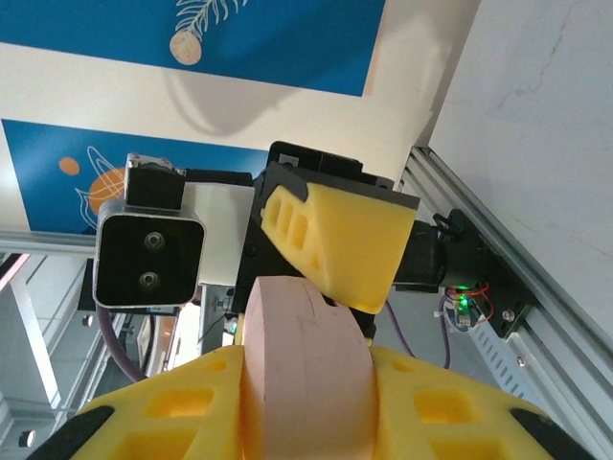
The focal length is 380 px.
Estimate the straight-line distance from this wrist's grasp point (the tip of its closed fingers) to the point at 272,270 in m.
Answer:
0.079

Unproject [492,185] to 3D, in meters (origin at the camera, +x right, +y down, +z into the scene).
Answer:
(0.250, -0.057, 0.494)

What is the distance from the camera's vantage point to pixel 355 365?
7.6 centimetres

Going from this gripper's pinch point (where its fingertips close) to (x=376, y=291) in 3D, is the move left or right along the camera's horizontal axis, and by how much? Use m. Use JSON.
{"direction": "right", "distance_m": 0.018}

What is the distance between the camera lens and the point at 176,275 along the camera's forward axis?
15.9 centimetres

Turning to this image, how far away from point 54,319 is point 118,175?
4.537 m

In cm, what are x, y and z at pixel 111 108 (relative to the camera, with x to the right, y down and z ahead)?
(-33.1, -20.6, 64.2)

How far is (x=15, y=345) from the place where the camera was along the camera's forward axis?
11.560 ft

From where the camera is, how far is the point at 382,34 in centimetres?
61.9

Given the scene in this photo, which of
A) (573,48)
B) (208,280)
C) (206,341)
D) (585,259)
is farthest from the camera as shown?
(206,341)

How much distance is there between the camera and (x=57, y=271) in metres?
4.152

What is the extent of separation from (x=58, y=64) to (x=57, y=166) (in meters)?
0.184

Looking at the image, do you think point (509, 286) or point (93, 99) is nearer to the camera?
point (509, 286)

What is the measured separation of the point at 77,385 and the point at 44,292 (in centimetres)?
121.1

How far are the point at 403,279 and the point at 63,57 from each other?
619mm

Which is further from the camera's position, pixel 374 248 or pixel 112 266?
pixel 112 266

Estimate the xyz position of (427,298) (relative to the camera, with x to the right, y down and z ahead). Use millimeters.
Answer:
(209, 118, 631)

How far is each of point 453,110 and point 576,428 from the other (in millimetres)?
456

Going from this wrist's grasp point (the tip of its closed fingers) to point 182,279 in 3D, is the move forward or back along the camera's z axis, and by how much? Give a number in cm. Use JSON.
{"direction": "forward", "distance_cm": 6.6}

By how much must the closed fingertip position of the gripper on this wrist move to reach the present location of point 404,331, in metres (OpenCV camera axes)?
(0.189, 0.159, 0.611)

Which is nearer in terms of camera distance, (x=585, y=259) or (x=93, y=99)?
(x=585, y=259)

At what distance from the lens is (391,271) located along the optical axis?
0.105 m

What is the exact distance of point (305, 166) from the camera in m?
0.165

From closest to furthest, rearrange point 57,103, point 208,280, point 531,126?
point 208,280 < point 531,126 < point 57,103

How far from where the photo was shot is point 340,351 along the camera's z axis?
0.078 meters

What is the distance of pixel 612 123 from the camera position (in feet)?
1.108
